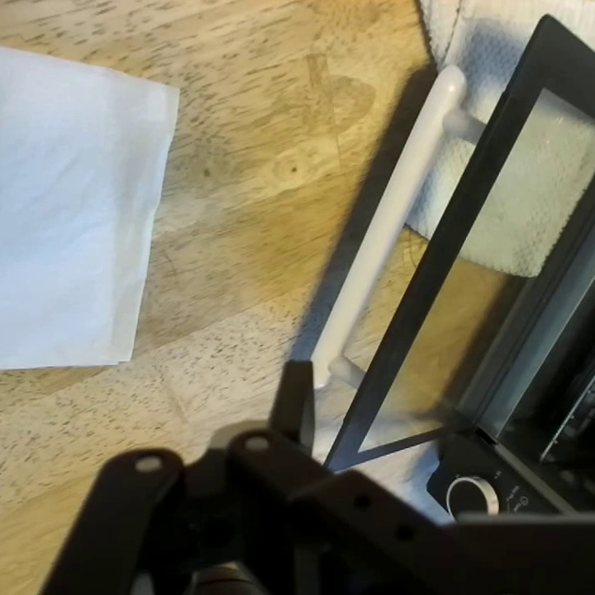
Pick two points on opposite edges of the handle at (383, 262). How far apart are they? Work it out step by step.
Real size: about 18.5 cm
Opposite edges: (326, 384), (465, 91)
Size in pixels = sqrt((465 - 326)^2 + (384 - 91)^2) = 324 px
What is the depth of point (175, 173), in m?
0.286
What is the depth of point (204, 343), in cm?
34.6
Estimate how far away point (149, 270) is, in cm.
30.4
